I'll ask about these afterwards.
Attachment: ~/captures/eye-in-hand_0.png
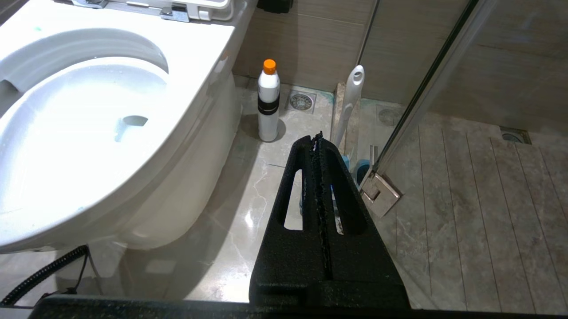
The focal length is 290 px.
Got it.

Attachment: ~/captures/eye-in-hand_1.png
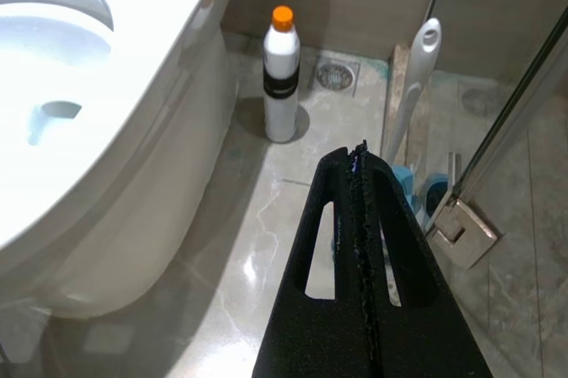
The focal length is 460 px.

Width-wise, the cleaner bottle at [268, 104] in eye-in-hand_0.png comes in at 2.3 inches.
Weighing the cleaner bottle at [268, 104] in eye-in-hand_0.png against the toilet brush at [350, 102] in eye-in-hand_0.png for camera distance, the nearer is the toilet brush.
